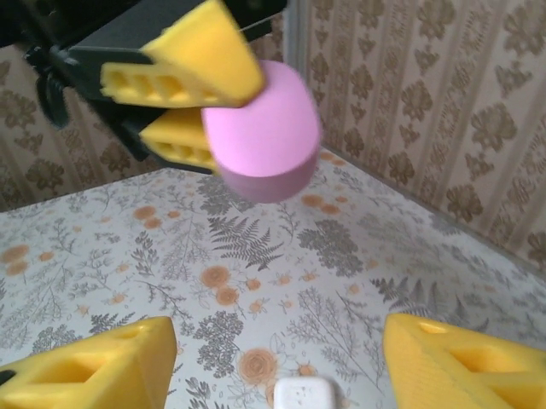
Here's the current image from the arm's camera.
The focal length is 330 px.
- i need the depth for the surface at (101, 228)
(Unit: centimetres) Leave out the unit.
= 56.7
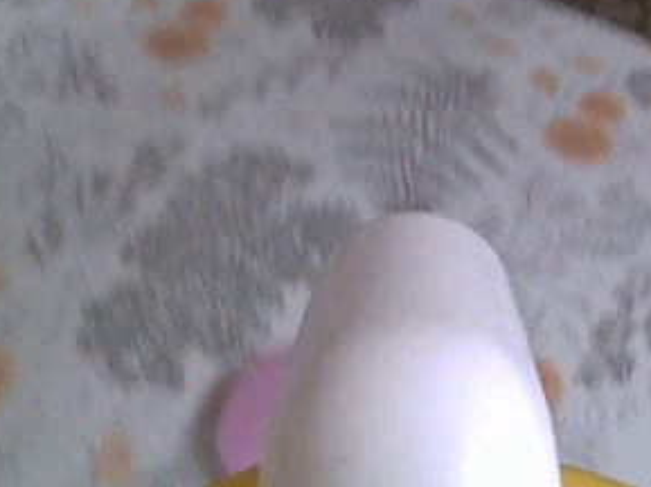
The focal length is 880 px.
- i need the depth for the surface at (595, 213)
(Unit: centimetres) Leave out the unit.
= 44.4
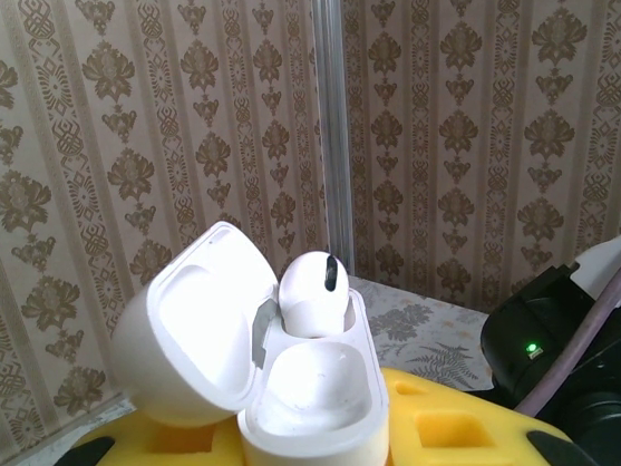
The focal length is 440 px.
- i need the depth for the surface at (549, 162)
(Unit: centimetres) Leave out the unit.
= 65.3
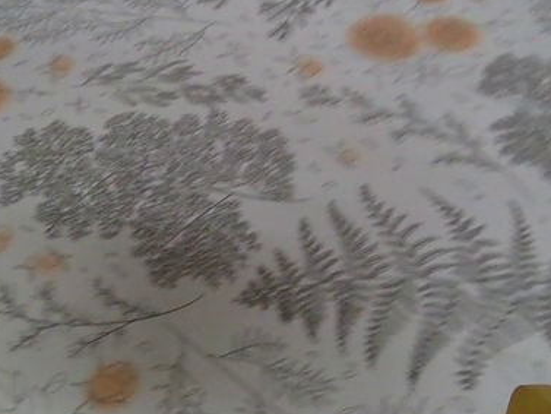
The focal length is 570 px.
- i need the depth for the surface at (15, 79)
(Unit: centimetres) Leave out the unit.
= 31.8
